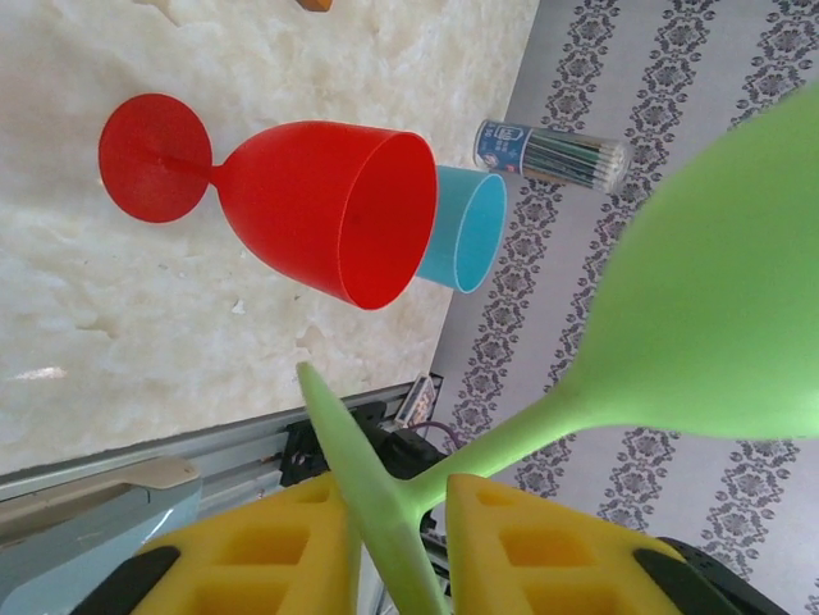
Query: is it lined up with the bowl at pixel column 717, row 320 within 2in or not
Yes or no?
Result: No
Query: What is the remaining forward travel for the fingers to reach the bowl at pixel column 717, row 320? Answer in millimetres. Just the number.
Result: 21
